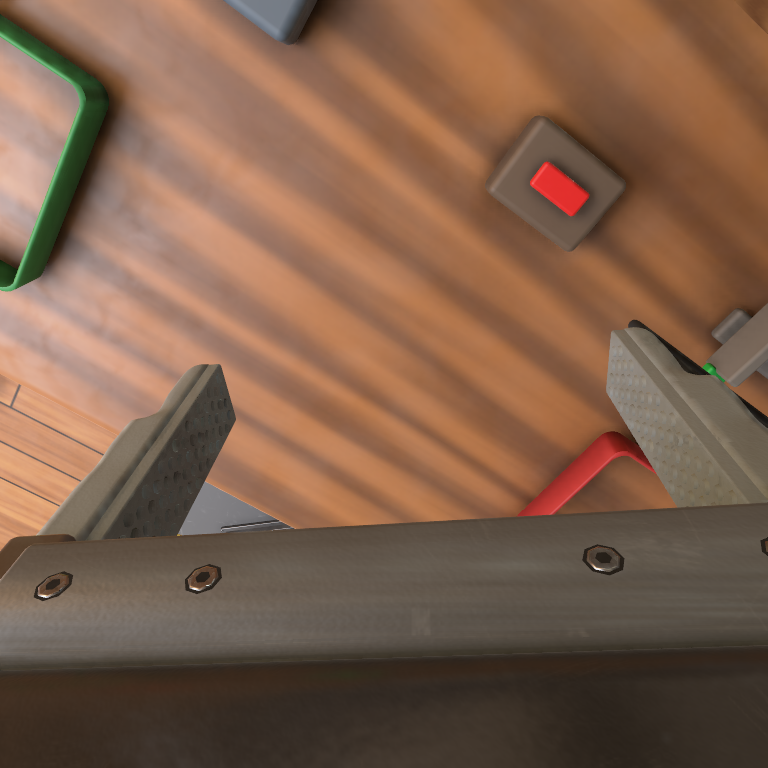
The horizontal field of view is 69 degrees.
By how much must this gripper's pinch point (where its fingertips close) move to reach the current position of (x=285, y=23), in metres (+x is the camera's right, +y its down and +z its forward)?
(-0.054, -0.164, 0.093)

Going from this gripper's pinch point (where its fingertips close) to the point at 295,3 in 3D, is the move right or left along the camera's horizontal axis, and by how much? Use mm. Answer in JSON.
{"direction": "left", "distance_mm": 49}

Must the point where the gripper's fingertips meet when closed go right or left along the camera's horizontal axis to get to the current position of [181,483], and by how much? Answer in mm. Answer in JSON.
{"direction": "left", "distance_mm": 57}

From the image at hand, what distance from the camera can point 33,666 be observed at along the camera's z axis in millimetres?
66

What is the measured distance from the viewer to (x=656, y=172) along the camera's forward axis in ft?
1.003

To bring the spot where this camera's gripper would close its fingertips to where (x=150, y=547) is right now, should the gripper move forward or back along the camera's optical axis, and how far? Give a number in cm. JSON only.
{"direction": "back", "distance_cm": 8.5}

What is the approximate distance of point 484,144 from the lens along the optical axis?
302mm

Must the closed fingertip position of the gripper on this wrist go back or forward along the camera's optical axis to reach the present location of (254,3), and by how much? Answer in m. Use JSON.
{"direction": "forward", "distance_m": 0.089}

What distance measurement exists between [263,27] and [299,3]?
0.065ft

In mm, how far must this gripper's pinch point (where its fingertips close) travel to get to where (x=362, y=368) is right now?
204

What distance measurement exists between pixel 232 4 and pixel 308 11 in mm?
36

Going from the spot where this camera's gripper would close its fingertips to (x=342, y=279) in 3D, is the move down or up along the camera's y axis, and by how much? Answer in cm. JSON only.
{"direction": "up", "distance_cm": 6.2}

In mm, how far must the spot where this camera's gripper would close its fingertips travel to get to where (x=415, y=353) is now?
198

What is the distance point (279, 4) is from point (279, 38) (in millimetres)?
13

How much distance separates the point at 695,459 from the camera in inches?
4.21

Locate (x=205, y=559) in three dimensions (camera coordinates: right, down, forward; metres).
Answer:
(-0.024, 0.024, 0.075)

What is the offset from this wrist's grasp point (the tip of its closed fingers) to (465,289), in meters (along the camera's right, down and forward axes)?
(0.041, -0.056, 0.176)

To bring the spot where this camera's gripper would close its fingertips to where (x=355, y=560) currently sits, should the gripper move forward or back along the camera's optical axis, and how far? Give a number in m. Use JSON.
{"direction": "back", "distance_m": 0.092}

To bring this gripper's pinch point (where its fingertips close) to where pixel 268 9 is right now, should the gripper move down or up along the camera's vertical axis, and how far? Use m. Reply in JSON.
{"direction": "up", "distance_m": 0.169}

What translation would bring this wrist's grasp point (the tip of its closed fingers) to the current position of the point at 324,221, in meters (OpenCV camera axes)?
(-0.043, -0.092, 0.160)
